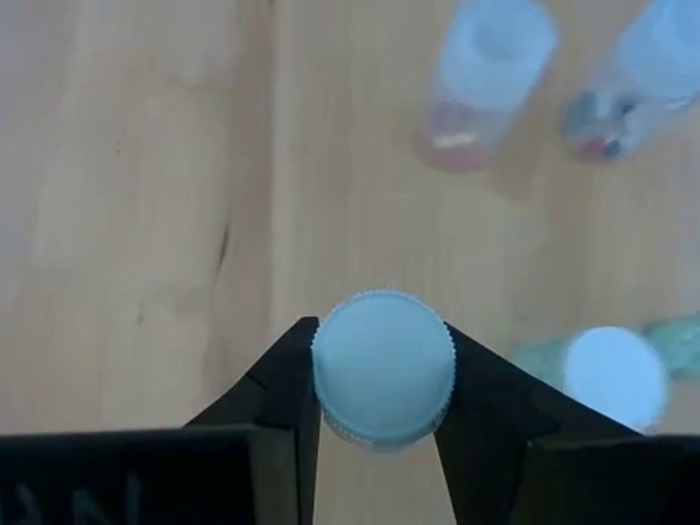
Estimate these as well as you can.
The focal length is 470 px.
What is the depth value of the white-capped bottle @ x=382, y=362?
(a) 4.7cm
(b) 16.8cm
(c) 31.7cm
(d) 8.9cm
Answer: (d) 8.9cm
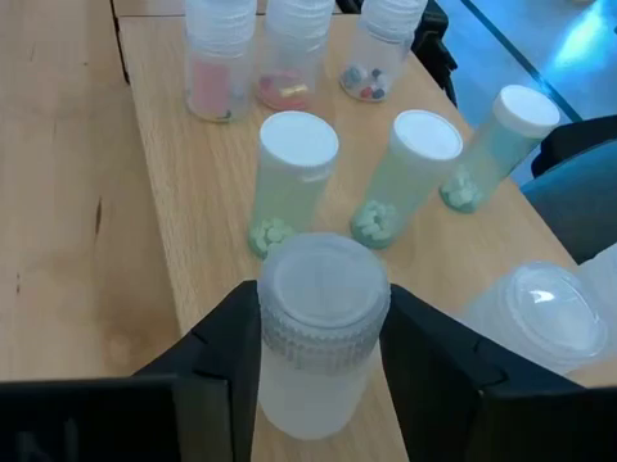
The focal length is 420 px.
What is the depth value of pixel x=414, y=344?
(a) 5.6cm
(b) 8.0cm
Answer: (b) 8.0cm
